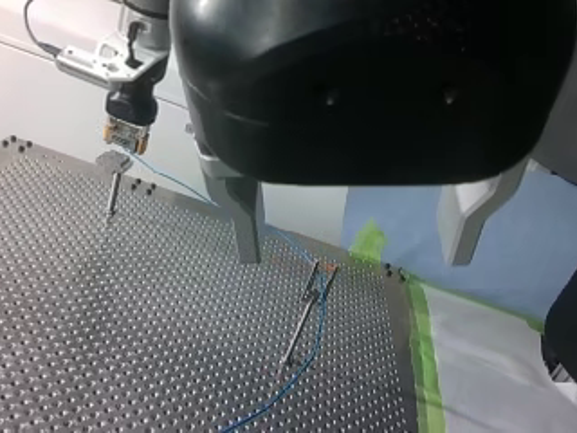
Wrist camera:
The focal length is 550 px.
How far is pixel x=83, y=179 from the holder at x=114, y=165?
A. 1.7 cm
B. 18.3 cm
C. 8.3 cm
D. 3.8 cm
B. 18.3 cm
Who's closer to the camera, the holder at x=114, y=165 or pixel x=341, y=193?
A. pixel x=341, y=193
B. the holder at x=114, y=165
B. the holder at x=114, y=165
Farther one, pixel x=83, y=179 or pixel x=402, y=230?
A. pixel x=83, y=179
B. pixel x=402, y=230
B. pixel x=402, y=230
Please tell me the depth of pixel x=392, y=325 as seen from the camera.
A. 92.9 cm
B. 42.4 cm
A. 92.9 cm
